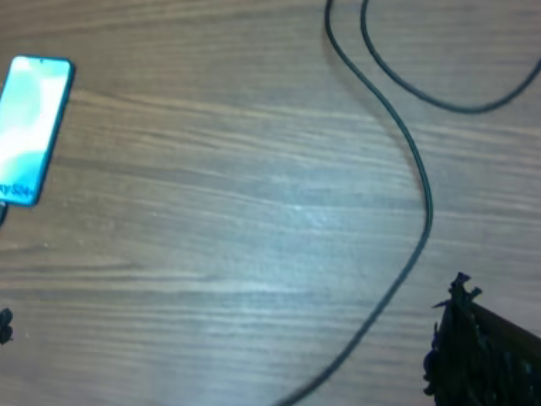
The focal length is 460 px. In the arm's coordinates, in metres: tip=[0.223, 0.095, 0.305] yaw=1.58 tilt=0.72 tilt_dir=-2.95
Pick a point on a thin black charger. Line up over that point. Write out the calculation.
Thin black charger: pixel (361, 332)
Where the gripper would land: (278, 290)
Offset right in the picture ≈ 0.066 m
Offset up in the picture ≈ -0.034 m
Picture right, in the arm's axes = (cos(yaw), sin(yaw)) = (cos(1.58), sin(1.58)) = (-0.009, 1.000)
Picture up, in the arm's axes = (-sin(yaw), cos(yaw)) = (-1.000, -0.009)
Move = offset right × picture right + offset up × picture up = 0.066 × (-0.009, 1.000) + (-0.034) × (-1.000, -0.009) = (0.033, 0.066) m
Target = tip + move = (0.223, 0.095) + (0.033, 0.066) = (0.256, 0.161) m
Length of the move = √(0.033² + 0.066²) = 0.074 m
Lined up before the move (within 0.02 m)? 0.074 ≥ 0.02, so no
